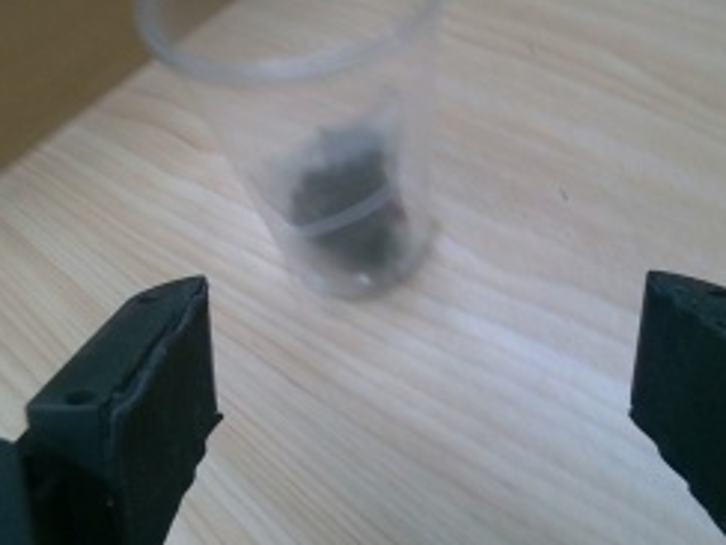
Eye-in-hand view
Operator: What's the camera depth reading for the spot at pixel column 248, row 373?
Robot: 7.7 inches
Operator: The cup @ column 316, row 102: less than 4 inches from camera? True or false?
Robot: False
